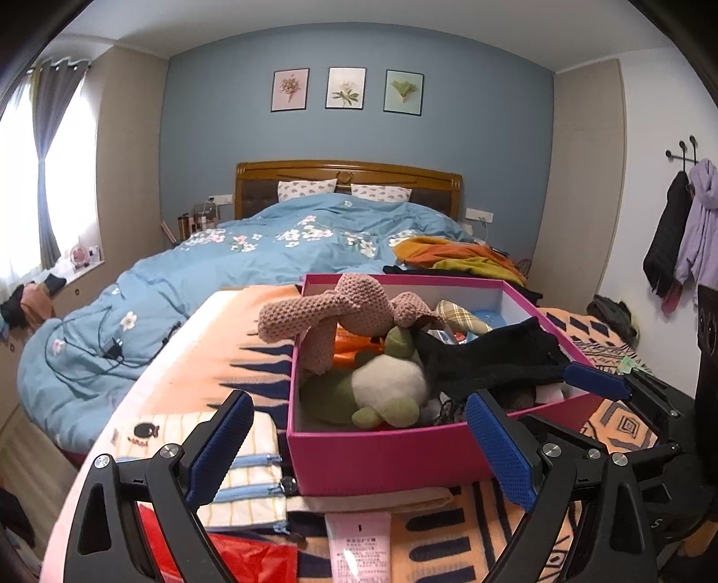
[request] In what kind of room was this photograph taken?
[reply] The photograph was taken in a bedroom.
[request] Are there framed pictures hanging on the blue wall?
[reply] Yes, there are.
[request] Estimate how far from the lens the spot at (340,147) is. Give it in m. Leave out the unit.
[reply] 1.809
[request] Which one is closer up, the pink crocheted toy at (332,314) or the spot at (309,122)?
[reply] pink crocheted toy at (332,314)
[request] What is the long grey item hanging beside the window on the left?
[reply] A curtain.
